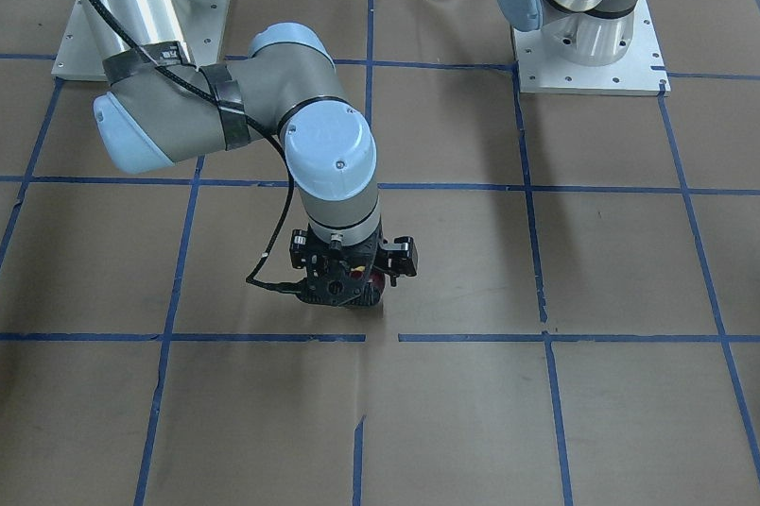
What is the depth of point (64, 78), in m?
1.039
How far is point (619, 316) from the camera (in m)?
0.885
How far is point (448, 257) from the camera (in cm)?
91.2
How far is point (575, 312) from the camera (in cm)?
88.3
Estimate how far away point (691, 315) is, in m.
0.895
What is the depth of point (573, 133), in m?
1.039
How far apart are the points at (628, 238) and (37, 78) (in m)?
0.944
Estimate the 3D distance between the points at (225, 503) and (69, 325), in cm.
31.1
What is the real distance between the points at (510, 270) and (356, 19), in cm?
53.8
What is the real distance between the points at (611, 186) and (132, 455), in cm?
74.1
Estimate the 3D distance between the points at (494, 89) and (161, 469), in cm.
73.9
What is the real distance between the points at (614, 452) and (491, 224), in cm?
34.4
